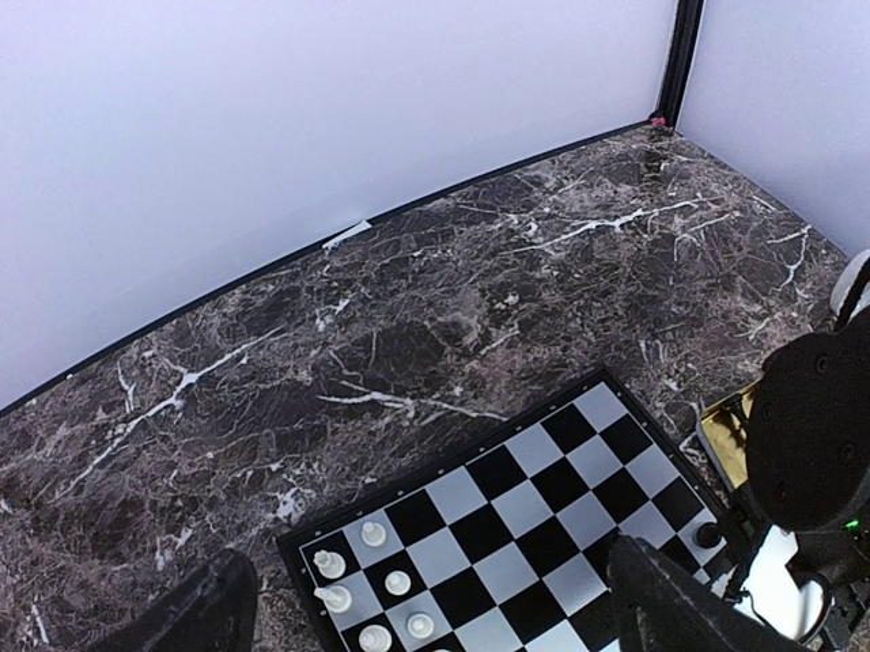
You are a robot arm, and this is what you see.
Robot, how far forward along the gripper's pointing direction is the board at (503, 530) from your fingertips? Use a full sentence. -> Measured along the approach axis, the fingertips are short of the board at (503, 530) by 14.2 cm.
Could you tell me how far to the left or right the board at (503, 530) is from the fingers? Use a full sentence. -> To line the gripper up with the board at (503, 530), it needs to move 4.9 cm to the right.
